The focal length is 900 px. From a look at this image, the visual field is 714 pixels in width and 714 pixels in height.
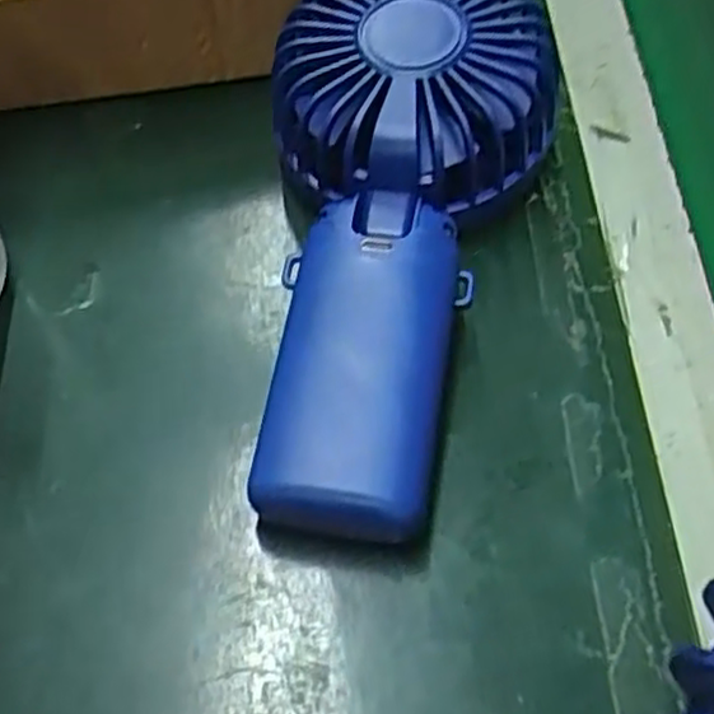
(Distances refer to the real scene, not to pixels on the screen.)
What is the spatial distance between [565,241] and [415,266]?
2.68 inches

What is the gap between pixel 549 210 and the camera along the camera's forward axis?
29.1 cm

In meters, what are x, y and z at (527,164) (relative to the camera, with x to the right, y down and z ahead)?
(0.051, -0.058, 0.275)

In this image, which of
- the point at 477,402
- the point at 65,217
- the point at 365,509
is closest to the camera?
the point at 365,509

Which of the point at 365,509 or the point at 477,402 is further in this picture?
the point at 477,402

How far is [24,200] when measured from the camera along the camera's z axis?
29.5cm

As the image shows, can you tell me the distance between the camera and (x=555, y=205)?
0.292 m

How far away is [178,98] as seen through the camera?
32.2 centimetres

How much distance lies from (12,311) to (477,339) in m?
0.143

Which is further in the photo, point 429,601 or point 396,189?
point 396,189

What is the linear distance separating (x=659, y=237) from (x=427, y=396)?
11.5cm

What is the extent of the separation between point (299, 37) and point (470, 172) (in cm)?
6.8

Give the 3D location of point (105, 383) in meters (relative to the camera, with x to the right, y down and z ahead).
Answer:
(-0.076, 0.008, 0.268)

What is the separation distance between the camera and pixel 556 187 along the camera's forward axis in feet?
0.969

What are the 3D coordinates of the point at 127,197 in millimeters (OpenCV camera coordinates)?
(-77, -53, 300)

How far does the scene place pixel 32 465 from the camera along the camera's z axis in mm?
249

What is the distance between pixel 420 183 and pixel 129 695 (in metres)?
0.157

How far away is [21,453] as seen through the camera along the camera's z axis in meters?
0.252

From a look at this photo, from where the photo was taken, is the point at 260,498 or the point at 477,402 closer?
the point at 260,498

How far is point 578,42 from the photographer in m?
0.338

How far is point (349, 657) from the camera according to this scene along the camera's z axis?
0.222m

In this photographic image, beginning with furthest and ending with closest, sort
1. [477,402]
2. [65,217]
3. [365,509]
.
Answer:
1. [65,217]
2. [477,402]
3. [365,509]

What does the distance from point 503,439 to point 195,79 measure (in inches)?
6.69
